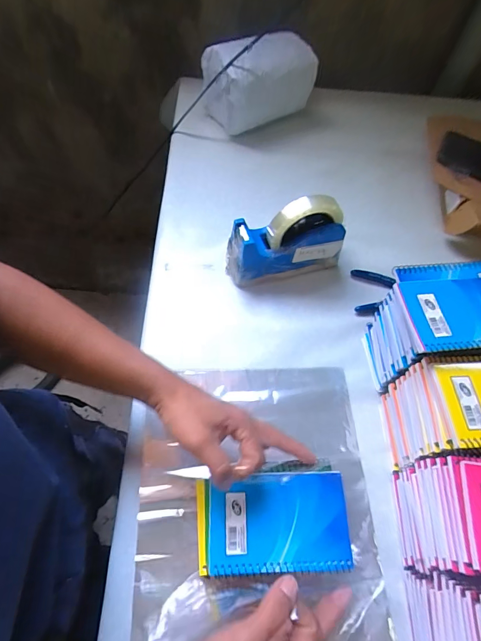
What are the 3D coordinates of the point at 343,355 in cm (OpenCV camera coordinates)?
(13.9, 4.8, 48.0)

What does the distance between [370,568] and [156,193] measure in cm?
107.3

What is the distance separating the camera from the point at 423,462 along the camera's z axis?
35.0 cm

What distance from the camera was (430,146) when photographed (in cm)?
63.2

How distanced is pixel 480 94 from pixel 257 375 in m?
0.848

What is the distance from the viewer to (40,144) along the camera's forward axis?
40.03 inches

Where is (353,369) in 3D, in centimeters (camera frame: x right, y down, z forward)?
(15.0, 6.5, 47.3)

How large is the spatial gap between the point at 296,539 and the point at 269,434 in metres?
0.097

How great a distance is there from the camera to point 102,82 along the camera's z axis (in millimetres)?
892

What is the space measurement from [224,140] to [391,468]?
1.962 ft

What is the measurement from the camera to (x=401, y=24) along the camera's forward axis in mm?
786

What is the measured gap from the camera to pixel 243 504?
341 millimetres

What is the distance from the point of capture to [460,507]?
0.304m

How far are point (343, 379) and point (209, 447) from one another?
0.758 feet

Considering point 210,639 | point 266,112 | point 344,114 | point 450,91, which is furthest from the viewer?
point 450,91

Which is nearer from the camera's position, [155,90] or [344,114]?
[344,114]

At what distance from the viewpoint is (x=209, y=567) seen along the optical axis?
318mm

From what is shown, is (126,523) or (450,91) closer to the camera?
(126,523)

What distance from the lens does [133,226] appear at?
1.246 meters

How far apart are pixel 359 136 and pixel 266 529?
0.673 metres

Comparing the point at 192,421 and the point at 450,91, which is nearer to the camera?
the point at 192,421

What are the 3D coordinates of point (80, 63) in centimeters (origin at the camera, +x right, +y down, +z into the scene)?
(-38.2, -61.5, 85.0)

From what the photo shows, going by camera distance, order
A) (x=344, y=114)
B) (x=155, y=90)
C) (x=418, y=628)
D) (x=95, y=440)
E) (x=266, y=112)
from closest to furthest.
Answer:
(x=418, y=628) < (x=95, y=440) < (x=266, y=112) < (x=344, y=114) < (x=155, y=90)
